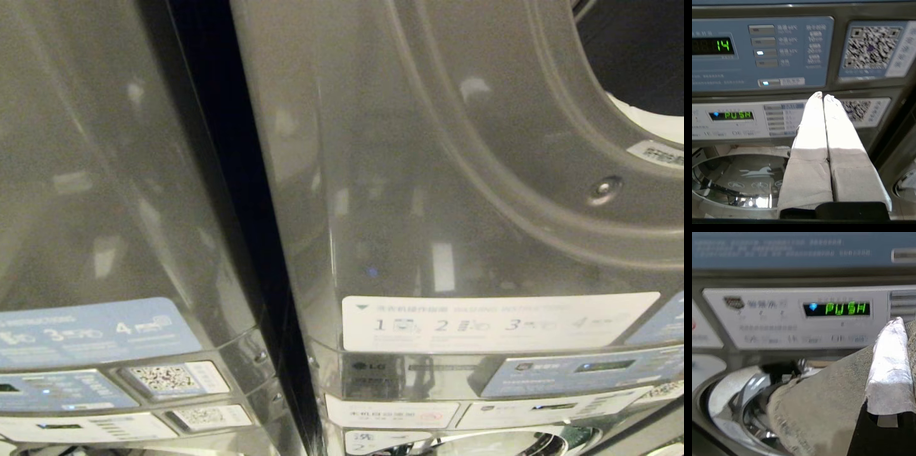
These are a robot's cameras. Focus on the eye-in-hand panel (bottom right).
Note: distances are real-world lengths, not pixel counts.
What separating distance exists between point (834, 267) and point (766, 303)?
88 mm

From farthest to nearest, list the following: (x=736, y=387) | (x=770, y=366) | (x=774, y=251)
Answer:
(x=736, y=387) > (x=770, y=366) > (x=774, y=251)

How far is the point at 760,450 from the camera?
782 millimetres

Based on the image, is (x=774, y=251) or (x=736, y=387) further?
(x=736, y=387)

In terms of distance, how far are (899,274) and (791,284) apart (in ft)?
0.340

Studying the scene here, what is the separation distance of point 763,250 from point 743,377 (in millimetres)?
267

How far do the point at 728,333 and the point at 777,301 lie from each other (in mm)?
93

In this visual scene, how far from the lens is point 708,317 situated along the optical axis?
1.262ft

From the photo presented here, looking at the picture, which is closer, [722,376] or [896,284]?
[896,284]

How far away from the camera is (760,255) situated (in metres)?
0.293

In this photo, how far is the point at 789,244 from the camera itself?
0.278 metres

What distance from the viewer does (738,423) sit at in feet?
2.204

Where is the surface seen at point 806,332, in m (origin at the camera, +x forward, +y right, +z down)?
(0.384, 0.004, -0.014)

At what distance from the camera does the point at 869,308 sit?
0.336m

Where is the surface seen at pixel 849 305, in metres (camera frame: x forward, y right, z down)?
(0.334, 0.048, -0.041)

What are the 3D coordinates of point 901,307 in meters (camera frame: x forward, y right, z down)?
(0.329, 0.103, -0.039)

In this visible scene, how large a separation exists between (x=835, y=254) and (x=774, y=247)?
5.1cm

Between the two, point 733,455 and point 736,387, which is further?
point 733,455

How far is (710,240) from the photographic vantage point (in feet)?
0.946

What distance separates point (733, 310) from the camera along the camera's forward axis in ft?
1.204

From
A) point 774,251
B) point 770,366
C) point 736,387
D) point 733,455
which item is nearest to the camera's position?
point 774,251

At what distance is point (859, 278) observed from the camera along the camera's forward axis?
0.300 meters

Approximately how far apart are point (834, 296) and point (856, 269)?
0.043 m
